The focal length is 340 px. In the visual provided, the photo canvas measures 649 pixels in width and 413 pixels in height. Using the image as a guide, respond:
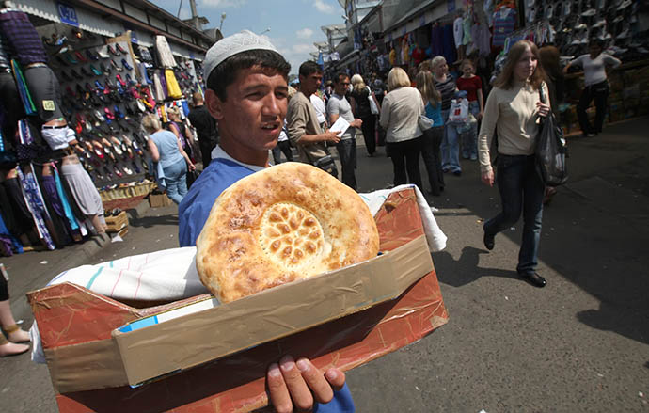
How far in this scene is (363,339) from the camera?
3.70ft

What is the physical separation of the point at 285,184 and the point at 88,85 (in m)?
10.3

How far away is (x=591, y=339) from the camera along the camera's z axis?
2.87 meters

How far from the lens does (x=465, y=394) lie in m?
2.52

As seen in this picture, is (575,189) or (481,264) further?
(575,189)

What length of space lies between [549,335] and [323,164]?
9.28 feet

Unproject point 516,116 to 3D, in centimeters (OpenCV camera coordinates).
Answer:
(195, -92, 344)

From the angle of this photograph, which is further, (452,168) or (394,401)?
(452,168)

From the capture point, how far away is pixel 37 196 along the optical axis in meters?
5.79

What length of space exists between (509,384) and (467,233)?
9.12 ft

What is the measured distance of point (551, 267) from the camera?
12.9ft

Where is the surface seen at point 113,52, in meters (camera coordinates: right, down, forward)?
(-5.40, -3.95, 8.67)

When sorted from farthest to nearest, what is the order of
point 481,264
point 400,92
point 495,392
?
1. point 400,92
2. point 481,264
3. point 495,392

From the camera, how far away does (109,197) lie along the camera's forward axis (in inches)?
368

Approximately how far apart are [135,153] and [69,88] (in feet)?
7.12

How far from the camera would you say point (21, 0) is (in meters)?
5.79

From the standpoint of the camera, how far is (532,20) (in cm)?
828

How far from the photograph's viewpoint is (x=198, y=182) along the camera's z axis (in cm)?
139

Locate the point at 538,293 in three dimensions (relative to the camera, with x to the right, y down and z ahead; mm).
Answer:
(2231, 912, 3535)

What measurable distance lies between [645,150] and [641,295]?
18.4 ft

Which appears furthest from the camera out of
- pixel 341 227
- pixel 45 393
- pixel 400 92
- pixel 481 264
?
pixel 400 92

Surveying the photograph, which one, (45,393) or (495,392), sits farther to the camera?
(45,393)

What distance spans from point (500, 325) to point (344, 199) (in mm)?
2781
